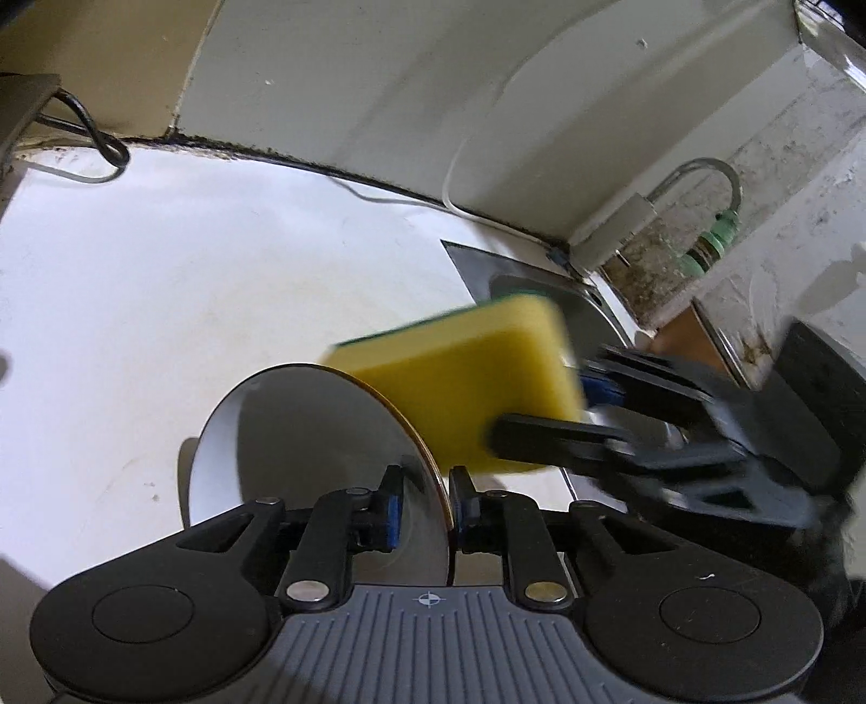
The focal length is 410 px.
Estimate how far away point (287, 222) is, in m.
0.30
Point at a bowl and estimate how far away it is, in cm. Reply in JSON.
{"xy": [303, 449], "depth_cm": 15.1}
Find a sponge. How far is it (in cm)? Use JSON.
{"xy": [466, 379], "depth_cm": 14.2}
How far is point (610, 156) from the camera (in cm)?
48.4
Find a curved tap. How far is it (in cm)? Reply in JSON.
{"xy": [737, 190], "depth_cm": 39.6}
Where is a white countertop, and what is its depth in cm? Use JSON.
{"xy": [163, 303], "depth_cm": 19.7}
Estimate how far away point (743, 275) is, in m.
0.70
